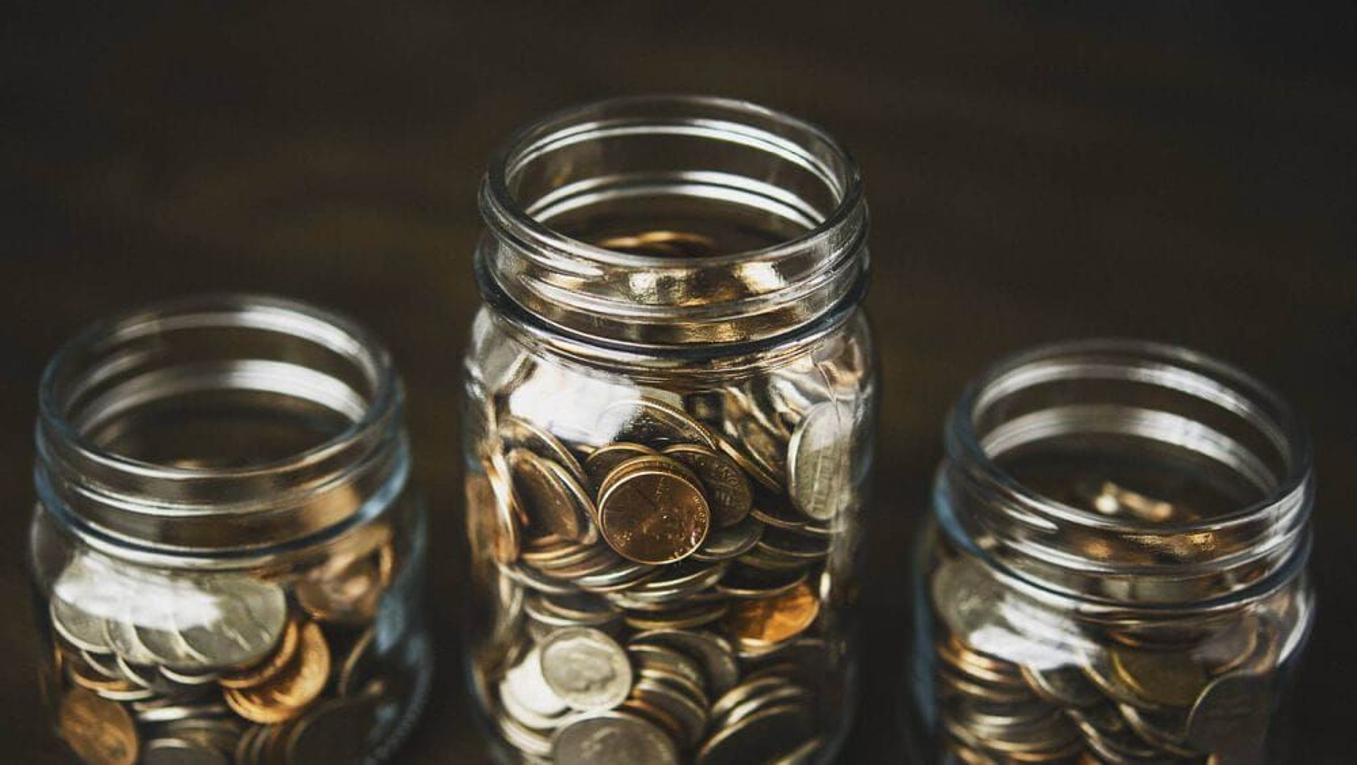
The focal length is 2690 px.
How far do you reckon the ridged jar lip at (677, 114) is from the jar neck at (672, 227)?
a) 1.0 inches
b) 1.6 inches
a

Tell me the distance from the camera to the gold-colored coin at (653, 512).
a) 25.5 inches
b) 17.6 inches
b

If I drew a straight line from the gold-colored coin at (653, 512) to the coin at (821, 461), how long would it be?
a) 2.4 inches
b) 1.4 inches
b

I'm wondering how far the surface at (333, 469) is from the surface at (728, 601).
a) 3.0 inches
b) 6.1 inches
a

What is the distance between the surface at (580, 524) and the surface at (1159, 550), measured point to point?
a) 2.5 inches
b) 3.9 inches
b

